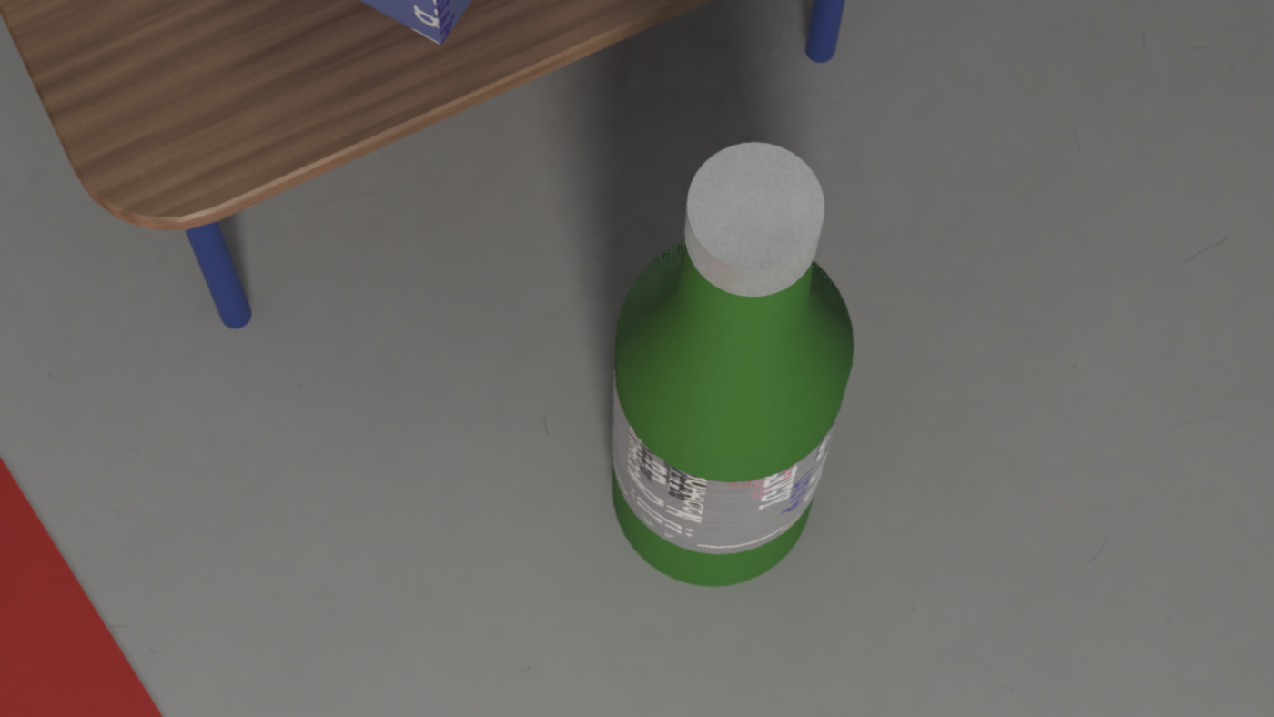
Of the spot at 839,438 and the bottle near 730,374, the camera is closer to the bottle near 730,374.
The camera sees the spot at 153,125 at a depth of 70.0 centimetres.
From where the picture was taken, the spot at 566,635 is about 78.6 centimetres away.
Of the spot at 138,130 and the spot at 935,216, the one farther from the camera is the spot at 935,216.
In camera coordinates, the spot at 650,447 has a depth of 68.2 centimetres.
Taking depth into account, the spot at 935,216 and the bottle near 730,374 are 21.3 centimetres apart.
